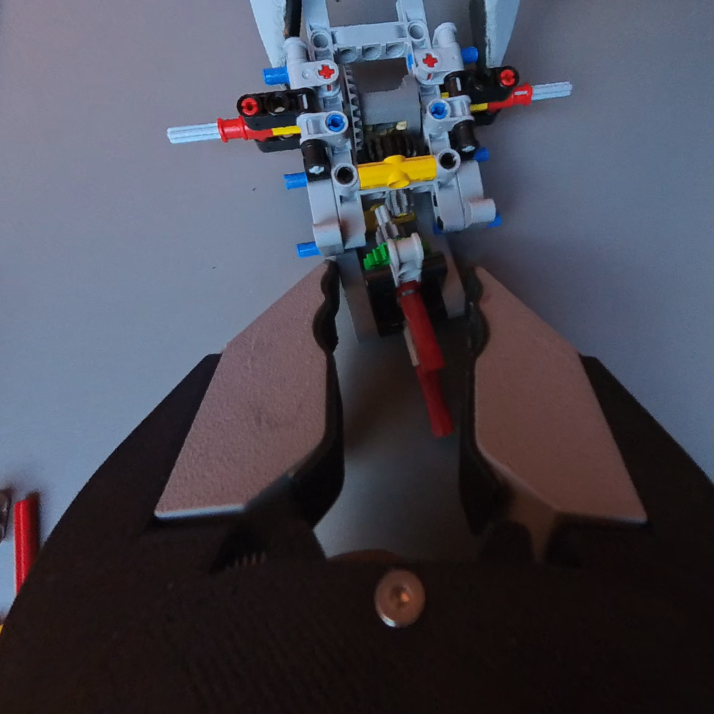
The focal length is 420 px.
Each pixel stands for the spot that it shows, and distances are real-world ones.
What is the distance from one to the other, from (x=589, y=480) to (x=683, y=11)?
0.229 metres

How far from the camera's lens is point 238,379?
0.091m

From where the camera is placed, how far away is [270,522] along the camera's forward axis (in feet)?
0.230

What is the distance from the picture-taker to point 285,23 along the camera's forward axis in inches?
4.80

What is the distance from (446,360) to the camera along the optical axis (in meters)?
0.147

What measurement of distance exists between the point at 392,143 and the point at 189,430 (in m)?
0.101

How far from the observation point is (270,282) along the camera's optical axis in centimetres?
15.5

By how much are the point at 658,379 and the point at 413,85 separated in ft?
0.439

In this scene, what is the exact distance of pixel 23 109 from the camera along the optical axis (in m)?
0.168

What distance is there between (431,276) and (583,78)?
0.406 ft

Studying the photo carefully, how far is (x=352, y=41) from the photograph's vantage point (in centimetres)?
12.8

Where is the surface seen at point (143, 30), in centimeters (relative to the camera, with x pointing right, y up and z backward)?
(-8.8, 13.7, -16.9)

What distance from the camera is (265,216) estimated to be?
6.20 inches

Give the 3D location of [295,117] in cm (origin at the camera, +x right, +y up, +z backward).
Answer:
(-1.9, 7.5, -12.4)

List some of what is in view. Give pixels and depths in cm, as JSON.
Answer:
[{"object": "building-brick assembly", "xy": [380, 133], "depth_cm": 13.2}, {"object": "red axle", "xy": [423, 353], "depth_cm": 12.5}]
